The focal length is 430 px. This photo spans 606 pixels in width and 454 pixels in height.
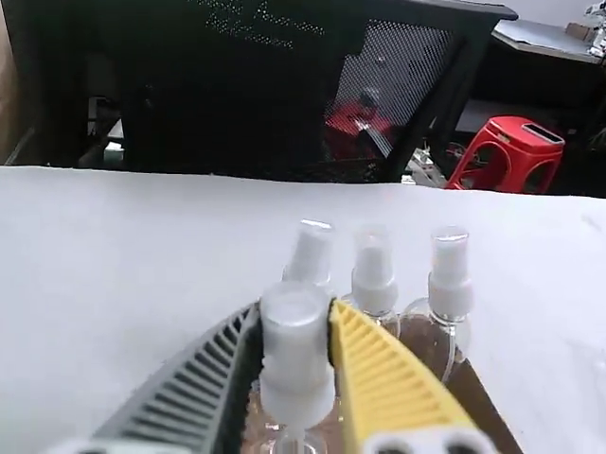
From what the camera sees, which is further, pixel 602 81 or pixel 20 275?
pixel 602 81

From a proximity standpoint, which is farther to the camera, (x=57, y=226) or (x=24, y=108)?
(x=24, y=108)

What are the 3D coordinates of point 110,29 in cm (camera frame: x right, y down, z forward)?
(-21.3, -22.1, 47.7)

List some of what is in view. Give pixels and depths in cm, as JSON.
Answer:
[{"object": "bottle", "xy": [295, 355], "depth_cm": 12.4}]

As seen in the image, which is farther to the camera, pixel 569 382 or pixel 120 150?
pixel 120 150

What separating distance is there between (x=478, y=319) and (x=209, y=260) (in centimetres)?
23.7

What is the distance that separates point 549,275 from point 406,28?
0.311 metres

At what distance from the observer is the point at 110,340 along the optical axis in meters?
0.292

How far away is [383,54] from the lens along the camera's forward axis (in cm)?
52.0

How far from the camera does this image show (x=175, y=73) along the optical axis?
0.519 metres

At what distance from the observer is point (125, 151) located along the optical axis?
0.597 metres

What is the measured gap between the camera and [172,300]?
0.329 metres

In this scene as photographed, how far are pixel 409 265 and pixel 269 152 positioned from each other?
0.297 metres

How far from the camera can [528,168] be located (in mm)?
1602

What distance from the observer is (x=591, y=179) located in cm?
157.1

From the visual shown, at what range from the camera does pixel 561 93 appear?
6.425 ft

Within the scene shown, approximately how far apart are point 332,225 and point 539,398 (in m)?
0.229

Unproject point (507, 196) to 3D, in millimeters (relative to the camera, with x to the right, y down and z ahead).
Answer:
(267, -43, 557)
